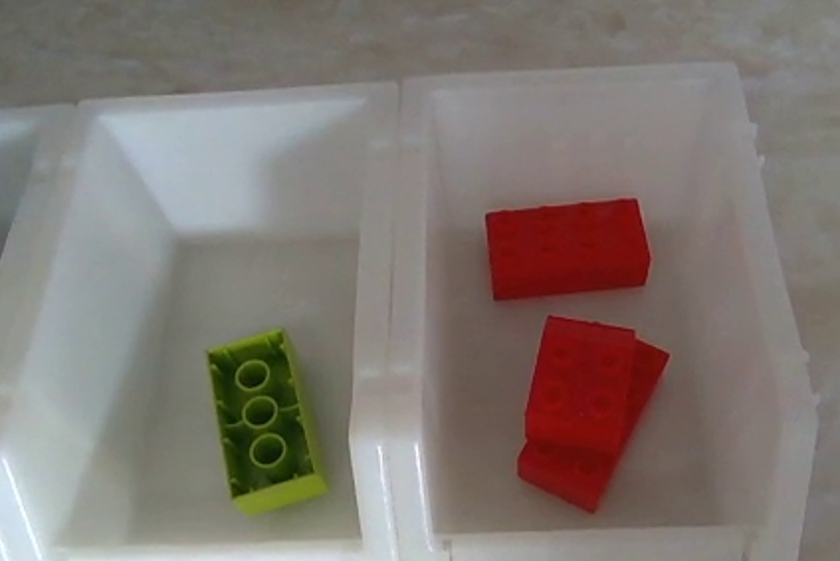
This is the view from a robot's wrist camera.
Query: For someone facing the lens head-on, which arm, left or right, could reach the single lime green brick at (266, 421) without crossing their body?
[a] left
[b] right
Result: b
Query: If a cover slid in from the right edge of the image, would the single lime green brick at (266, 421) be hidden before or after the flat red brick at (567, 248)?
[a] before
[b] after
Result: b
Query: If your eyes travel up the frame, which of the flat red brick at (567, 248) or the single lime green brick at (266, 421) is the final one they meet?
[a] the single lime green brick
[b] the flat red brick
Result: b
